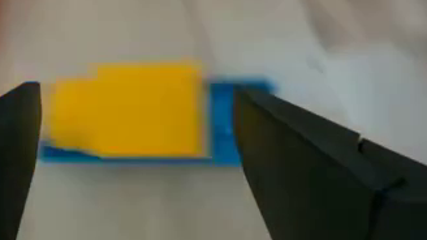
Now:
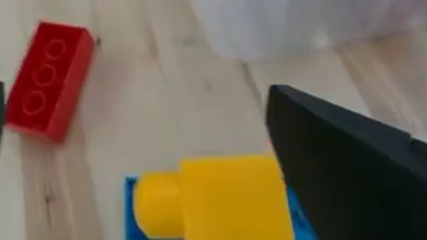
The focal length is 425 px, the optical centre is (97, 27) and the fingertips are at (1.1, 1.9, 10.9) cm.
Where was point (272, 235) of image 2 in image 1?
[182, 146]
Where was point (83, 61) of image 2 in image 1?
out of view
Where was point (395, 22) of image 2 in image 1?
out of view
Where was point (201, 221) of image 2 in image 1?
[112, 130]
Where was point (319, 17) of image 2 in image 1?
out of view
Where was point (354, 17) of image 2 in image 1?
out of view
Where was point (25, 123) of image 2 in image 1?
out of view
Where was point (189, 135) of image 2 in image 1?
[114, 43]
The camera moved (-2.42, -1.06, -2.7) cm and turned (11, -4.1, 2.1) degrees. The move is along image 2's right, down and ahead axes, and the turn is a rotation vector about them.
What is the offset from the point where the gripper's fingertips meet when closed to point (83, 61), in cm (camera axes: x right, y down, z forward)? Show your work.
Same point in image 1: out of view, so can't triangulate
Depth by eye ≈ 24.5 cm
Right of the camera = (x - centre x) * depth / focal length = (83 - 97) * 24.5 / 425 = -0.8 cm
Down from the camera = (y - centre y) * depth / focal length = (61 - 27) * 24.5 / 425 = 2.0 cm
From the fingertips = (right, down, depth) - fingertips = (-0.8, 2.0, 24.5) - (1.1, 1.9, 10.9) = (-1.9, 0.1, 13.6) cm
Between the fingers? no
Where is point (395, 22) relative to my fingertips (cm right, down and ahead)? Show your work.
Same point in image 1: out of view, so can't triangulate
Depth by eye ≈ 20.6 cm
Right of the camera ≈ 14.6 cm
Down from the camera ≈ -0.2 cm
From the fingertips = (right, down, depth) - fingertips = (14.6, -0.2, 20.6) - (1.1, 1.9, 10.9) = (13.5, -2.1, 9.7) cm
Between the fingers? no
